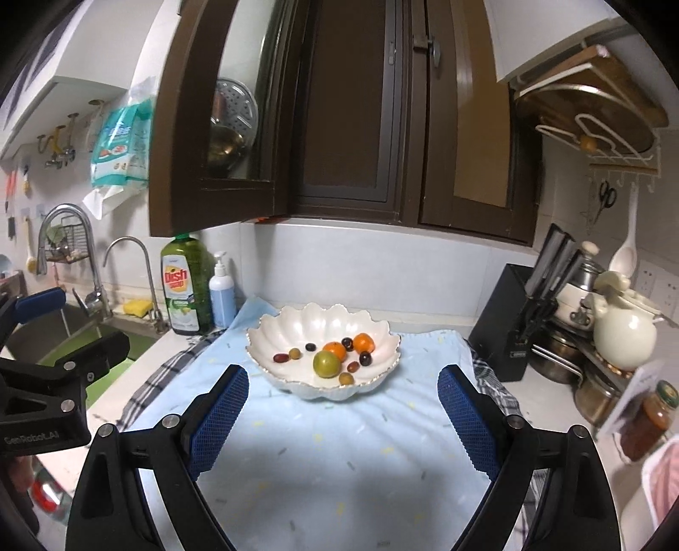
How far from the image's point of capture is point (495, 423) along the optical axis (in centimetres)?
6.9

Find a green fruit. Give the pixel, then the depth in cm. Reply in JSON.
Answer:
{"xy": [327, 363], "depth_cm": 43.8}

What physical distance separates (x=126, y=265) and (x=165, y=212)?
1.852 feet

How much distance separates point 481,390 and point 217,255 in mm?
622

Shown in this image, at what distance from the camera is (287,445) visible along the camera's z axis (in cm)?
31.3

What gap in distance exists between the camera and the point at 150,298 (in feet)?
2.08

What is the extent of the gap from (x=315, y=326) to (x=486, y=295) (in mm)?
430

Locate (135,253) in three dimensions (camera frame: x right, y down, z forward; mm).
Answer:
(-619, -115, 594)

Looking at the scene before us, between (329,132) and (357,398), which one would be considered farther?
(329,132)

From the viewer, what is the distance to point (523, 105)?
339 mm

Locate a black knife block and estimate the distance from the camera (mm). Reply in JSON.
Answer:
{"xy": [516, 331], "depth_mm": 426}

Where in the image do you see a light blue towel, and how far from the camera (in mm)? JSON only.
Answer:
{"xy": [340, 458], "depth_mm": 300}

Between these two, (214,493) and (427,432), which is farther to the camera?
(427,432)

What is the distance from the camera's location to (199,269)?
506 mm

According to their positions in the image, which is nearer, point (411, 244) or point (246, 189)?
point (246, 189)

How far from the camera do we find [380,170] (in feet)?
2.10

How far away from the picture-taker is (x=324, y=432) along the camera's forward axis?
0.34m

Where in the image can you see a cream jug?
(624, 335)

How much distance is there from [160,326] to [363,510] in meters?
0.62

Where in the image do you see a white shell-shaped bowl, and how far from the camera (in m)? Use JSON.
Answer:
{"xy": [280, 335], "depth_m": 0.541}

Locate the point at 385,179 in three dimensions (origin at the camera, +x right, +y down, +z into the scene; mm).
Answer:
(114, -300, 647)

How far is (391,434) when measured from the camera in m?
0.34
